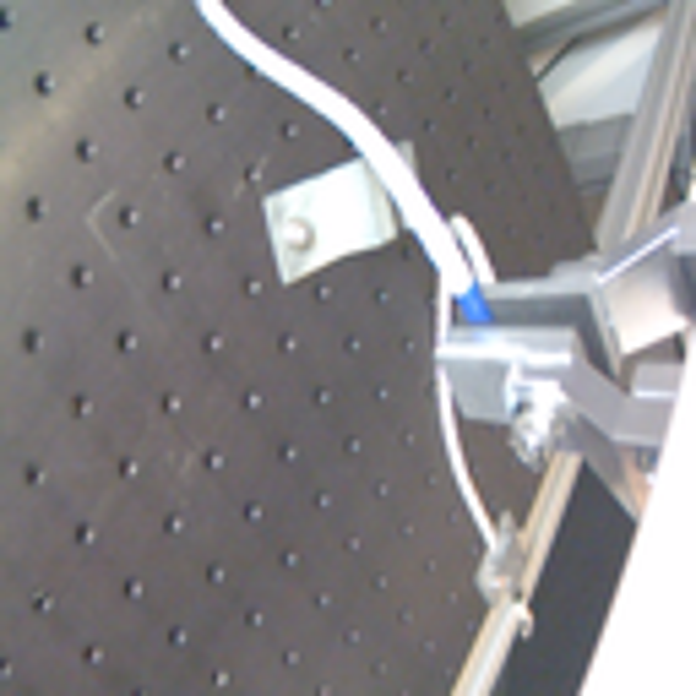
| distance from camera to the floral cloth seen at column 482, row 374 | No floral cloth in this image. |
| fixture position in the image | column 328, row 214 |
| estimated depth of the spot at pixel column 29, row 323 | 0.18 m. |
